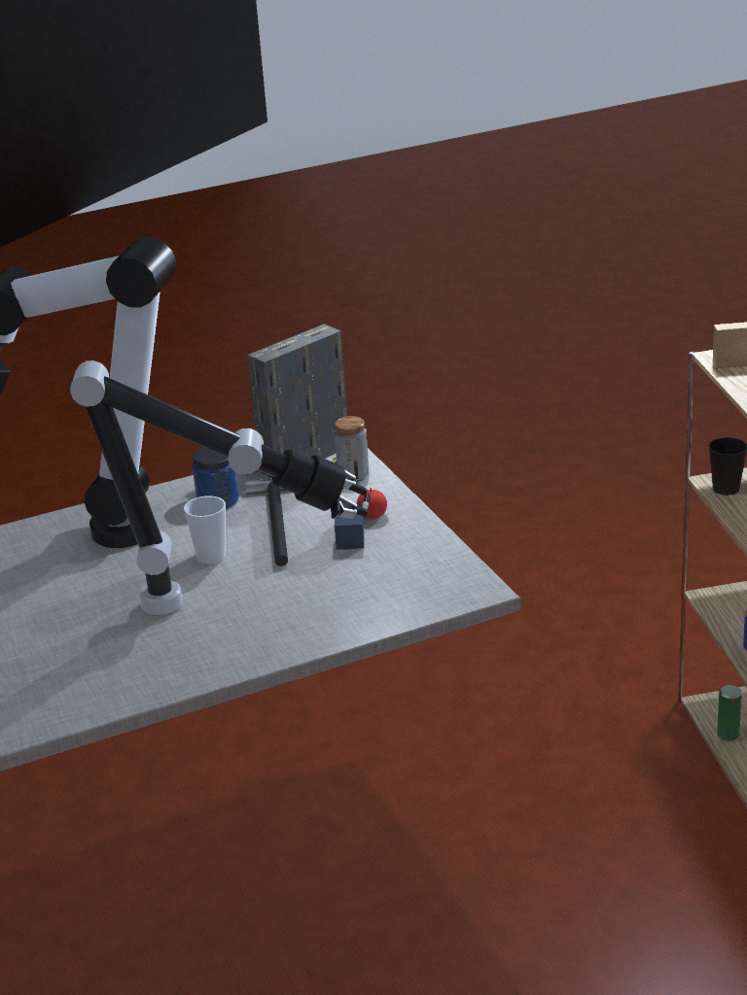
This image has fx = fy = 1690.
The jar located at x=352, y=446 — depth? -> ~3.39 m
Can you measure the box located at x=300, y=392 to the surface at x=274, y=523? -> ~0.31 m
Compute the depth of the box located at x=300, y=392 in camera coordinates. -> ~3.43 m
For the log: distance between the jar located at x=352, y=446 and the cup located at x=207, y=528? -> ~0.40 m
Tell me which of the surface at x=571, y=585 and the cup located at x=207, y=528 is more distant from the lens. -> the surface at x=571, y=585
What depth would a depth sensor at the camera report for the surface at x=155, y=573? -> ~3.01 m
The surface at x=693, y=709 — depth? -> ~4.19 m
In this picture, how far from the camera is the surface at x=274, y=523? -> ~3.27 m
